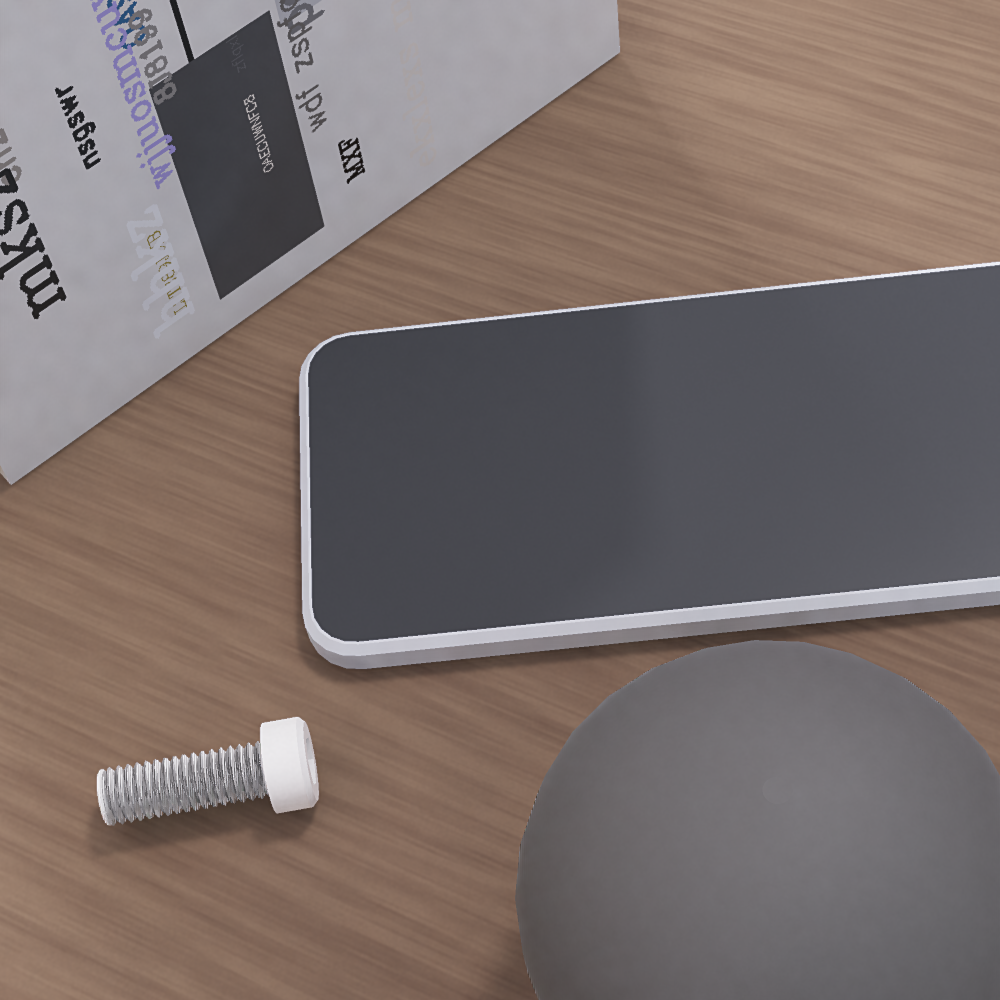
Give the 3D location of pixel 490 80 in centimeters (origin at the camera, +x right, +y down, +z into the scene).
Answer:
(-0.2, -8.5, 41.1)

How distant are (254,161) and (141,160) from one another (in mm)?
27

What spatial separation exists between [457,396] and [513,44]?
7.8 centimetres

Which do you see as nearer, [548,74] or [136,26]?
[136,26]

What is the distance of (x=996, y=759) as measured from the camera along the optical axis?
1.122 feet

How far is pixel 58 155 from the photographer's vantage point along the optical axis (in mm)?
343

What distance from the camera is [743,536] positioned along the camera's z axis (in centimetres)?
36.0

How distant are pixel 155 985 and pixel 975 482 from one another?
166mm

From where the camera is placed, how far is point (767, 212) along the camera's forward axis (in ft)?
1.344

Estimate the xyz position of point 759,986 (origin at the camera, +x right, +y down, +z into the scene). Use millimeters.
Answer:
(33, 62, 258)

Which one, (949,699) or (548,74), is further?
(548,74)

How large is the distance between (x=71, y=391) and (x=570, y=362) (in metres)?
0.095

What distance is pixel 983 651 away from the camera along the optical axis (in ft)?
1.158

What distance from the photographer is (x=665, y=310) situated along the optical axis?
0.389 m

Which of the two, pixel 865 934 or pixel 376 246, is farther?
pixel 376 246

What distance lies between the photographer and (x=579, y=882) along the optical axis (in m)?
0.271

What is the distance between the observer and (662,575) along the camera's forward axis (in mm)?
357
